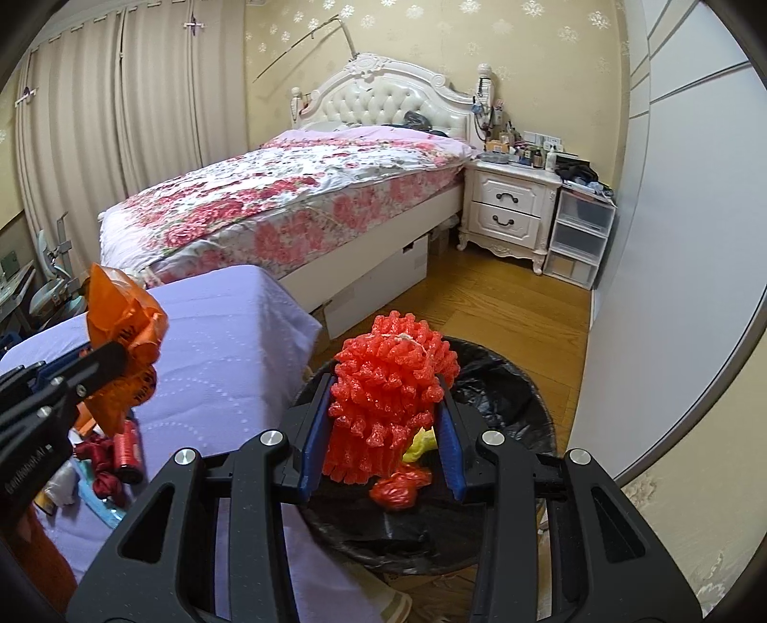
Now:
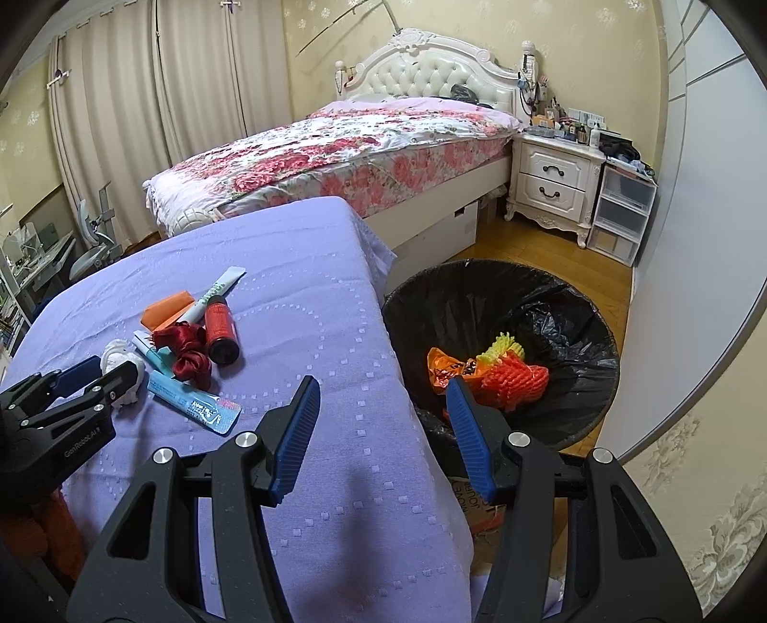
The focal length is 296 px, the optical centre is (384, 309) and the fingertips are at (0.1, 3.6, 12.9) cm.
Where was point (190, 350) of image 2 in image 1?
[103, 472]
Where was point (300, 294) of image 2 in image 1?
[194, 412]
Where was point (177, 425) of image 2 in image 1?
[106, 534]
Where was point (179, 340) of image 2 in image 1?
[94, 457]
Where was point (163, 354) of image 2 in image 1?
[86, 463]
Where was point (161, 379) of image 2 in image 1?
[87, 491]
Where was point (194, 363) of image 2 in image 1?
[106, 486]
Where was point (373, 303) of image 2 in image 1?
[259, 429]
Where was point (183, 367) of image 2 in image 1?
[99, 487]
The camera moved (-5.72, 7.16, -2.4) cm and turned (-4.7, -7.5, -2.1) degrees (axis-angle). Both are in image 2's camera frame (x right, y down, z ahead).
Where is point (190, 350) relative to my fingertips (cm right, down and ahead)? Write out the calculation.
Match in image 1: (103, 472)
Lens distortion: too large to triangulate
Depth ≈ 17.2 cm
Right of the camera ≈ -13.4 cm
Down from the camera ≈ 2.9 cm
Offset = (right, down, depth) − fingertips = (-13.4, 2.9, 17.2) − (0.1, 3.6, 12.9) = (-13.5, -0.7, 4.3) cm
Between the fingers? no
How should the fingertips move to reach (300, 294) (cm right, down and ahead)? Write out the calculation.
Match in image 1: (194, 412)
Lens distortion: too large to triangulate
Depth ≈ 23.5 cm
Right of the camera ≈ -6.9 cm
Down from the camera ≈ -1.2 cm
Offset = (right, down, depth) − fingertips = (-6.9, -1.2, 23.5) − (0.1, 3.6, 12.9) = (-7.0, -4.8, 10.6) cm
Between the fingers? no
